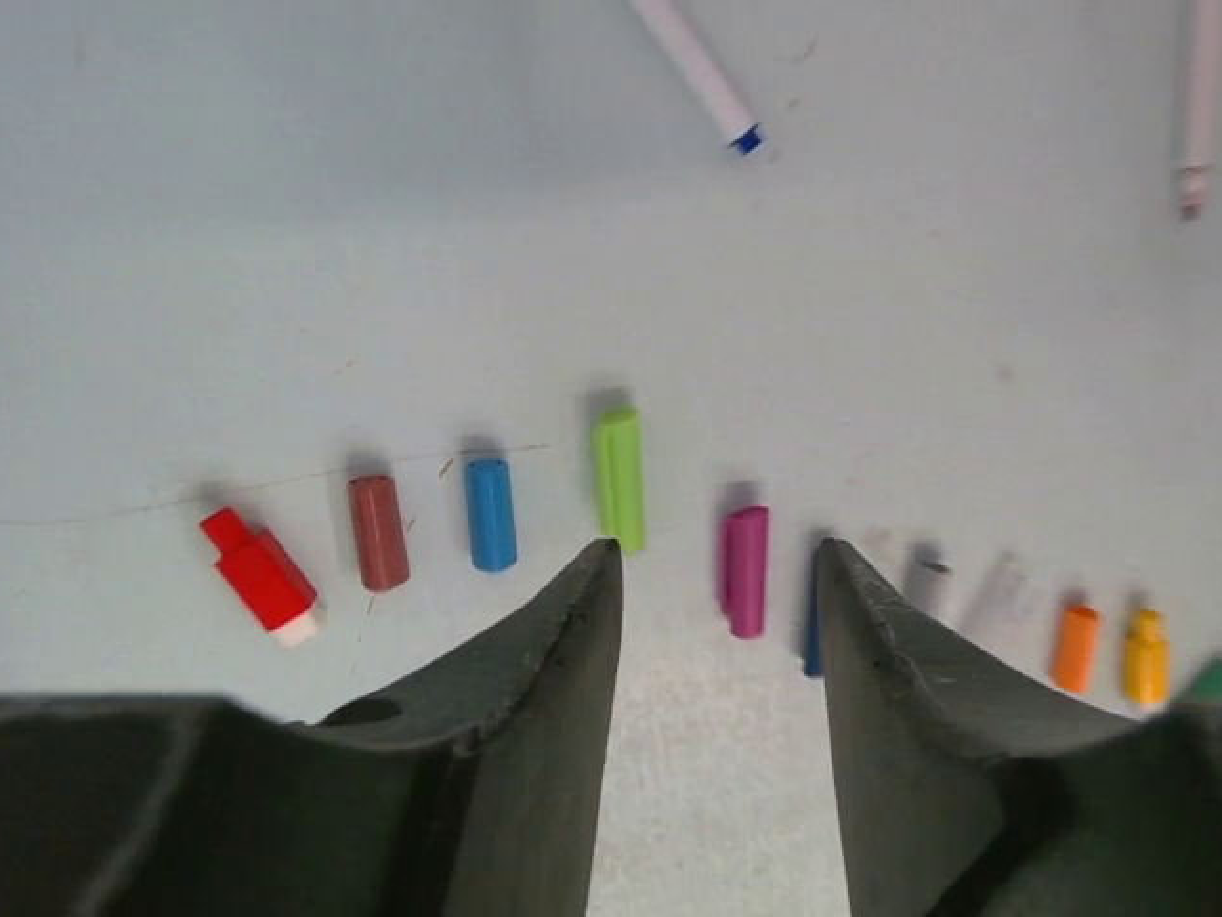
1. what's the real distance the dark blue cap at (493, 553) to the red cap at (258, 568)
Use inches.
2.4 inches
2. Camera distance of the dark blue cap at (493, 553), in inches?
9.2 inches
3. Okay, and how long is the red cap at (258, 568), in inches?
1.6 inches
4. Depth to the red cap at (258, 568), please. Use inches.
8.5 inches
